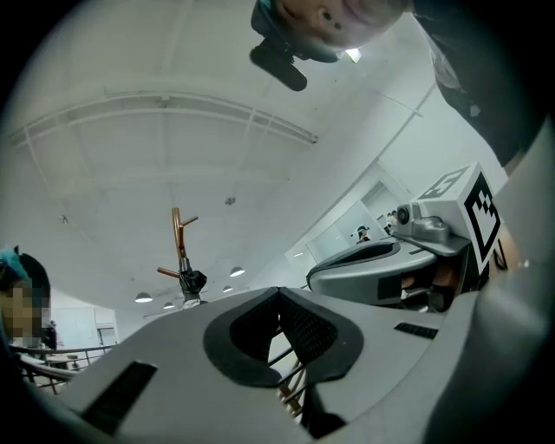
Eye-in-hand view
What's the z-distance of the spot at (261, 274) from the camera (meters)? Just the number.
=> 5.77
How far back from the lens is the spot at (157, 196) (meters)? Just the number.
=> 2.06
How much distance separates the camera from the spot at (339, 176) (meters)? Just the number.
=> 2.45
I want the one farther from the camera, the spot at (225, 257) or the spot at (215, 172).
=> spot at (225, 257)
